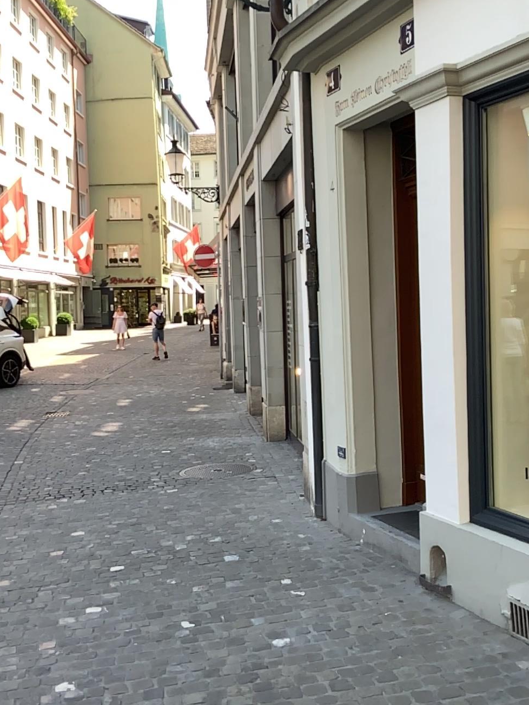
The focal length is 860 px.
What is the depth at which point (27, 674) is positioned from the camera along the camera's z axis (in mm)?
3926

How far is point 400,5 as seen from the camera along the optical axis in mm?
4614

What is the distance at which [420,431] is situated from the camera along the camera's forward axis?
4.86 m

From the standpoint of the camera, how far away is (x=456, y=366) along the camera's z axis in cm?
448

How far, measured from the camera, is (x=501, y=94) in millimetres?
4309

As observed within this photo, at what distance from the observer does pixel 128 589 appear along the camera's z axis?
16.3 ft

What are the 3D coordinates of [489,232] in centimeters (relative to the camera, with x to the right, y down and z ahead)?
(116, -62, 442)

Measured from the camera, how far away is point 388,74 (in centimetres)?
484

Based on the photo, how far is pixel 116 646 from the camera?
164 inches

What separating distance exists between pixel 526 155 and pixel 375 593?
2.42m

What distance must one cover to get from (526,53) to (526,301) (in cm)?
121

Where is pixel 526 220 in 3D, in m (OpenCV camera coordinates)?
(1.33, -0.67, 4.33)

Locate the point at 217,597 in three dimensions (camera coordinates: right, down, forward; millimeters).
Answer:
(-254, 1333, 4745)

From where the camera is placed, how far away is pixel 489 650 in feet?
12.6
